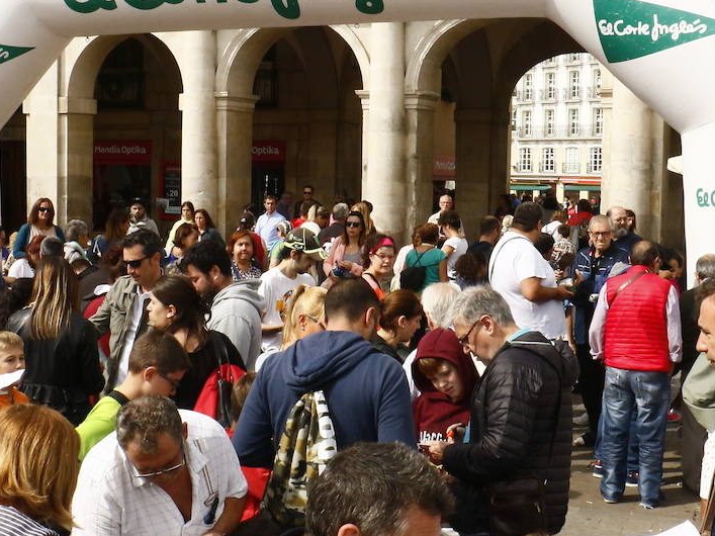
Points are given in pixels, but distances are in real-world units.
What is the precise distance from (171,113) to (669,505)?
1846 cm

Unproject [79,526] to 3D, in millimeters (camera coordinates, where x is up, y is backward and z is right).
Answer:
(-766, -3336, -825)

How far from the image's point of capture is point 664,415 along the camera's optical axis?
303 inches

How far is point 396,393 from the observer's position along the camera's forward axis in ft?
13.7

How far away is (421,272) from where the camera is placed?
9.71m

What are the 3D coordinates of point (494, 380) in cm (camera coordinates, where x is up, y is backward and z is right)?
(-42, -425, 51)

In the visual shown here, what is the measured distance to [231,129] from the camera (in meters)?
18.0

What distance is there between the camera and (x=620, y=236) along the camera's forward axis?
32.3ft

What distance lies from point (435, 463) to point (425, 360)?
49 centimetres

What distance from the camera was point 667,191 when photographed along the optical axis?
66.0 ft

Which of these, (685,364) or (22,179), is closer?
(685,364)

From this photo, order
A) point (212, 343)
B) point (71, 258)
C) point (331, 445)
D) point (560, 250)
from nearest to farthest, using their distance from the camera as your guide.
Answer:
point (331, 445) → point (212, 343) → point (71, 258) → point (560, 250)

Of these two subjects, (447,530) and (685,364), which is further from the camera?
(685,364)

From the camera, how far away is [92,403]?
20.7 ft

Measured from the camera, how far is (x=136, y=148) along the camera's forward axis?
24.9 meters

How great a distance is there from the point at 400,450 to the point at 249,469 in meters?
2.08

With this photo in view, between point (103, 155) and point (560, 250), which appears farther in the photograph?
point (103, 155)

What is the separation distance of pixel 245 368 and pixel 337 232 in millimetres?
6176

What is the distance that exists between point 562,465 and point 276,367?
46.7 inches

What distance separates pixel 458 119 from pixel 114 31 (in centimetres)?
1445

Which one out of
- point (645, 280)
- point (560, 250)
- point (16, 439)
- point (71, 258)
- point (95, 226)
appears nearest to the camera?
point (16, 439)

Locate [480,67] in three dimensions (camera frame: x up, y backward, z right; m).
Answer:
(4.15, -23.37, 2.54)

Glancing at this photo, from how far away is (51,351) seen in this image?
570 centimetres
